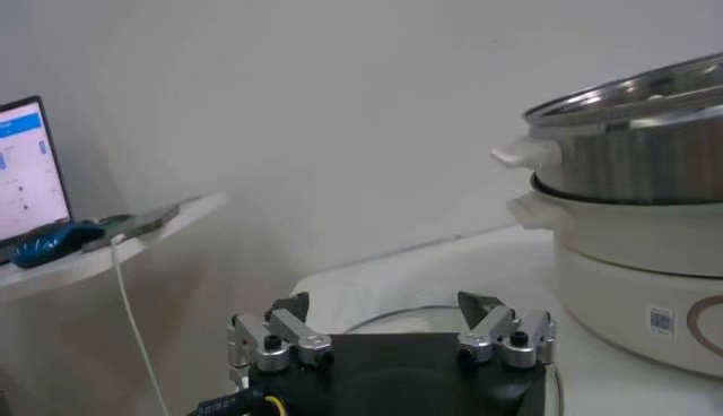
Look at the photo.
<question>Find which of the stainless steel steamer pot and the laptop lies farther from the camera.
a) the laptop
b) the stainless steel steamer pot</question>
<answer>a</answer>
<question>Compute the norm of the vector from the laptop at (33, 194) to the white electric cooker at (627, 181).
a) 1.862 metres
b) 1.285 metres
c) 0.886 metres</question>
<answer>c</answer>
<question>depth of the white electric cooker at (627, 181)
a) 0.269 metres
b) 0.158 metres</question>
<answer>a</answer>
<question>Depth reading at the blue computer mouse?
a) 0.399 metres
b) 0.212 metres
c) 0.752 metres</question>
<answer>a</answer>
